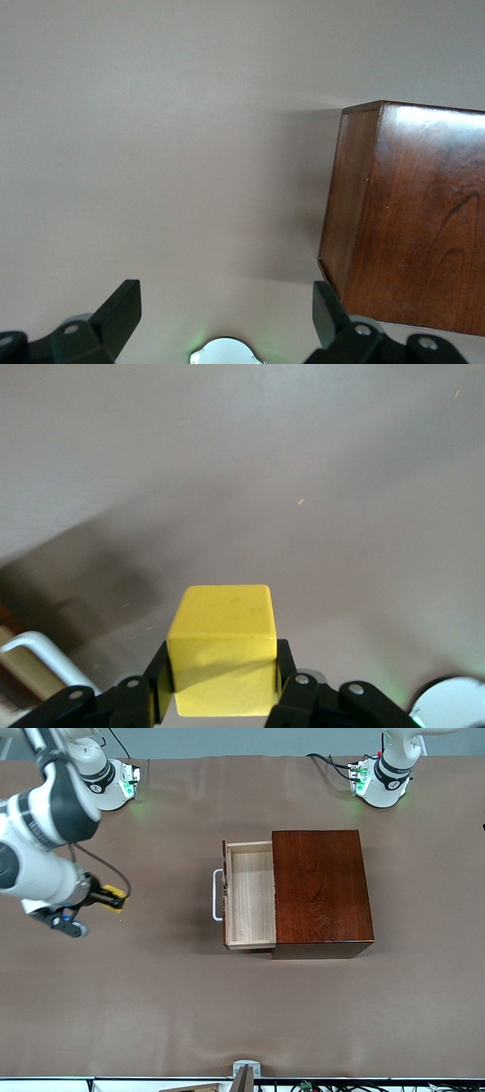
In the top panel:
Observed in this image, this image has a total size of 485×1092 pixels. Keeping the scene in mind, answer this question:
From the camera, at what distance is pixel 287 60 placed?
603 millimetres

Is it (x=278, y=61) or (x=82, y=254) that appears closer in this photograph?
(x=278, y=61)

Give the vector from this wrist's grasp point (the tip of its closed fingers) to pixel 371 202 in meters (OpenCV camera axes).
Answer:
(0.199, -0.037, 0.271)

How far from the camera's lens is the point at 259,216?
67.0cm

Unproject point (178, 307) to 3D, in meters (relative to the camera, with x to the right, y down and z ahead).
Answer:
(-0.167, 0.302, 0.729)

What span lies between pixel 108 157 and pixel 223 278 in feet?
1.279

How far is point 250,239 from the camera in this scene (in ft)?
2.238

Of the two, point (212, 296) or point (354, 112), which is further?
point (212, 296)

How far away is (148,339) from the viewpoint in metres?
0.753

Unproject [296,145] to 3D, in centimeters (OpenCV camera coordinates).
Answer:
(11.0, -8.5, 63.5)

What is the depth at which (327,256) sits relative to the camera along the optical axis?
61.0cm

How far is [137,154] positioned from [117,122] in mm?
82

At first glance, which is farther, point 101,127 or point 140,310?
point 101,127

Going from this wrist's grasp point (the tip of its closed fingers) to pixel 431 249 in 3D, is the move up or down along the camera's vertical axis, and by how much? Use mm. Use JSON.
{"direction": "down", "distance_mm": 36}

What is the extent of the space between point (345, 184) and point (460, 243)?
0.629 feet

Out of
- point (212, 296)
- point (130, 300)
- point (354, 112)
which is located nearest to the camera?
point (130, 300)

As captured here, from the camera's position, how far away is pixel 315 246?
0.675m

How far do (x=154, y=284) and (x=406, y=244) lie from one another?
566 mm

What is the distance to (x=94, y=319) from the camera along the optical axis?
0.376 feet

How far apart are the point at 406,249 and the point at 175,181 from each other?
1.548 ft

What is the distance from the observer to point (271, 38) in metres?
0.597

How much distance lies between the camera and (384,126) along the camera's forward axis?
41.4 cm

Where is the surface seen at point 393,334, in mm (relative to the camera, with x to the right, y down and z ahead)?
(361, 363, 706)

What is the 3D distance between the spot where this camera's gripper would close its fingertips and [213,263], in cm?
55.4

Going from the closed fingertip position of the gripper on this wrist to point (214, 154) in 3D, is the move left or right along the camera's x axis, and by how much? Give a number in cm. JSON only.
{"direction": "left", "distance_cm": 5.6}

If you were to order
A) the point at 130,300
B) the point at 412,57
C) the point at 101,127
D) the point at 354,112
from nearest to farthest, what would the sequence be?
the point at 130,300, the point at 354,112, the point at 412,57, the point at 101,127

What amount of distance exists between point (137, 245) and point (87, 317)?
2.012ft
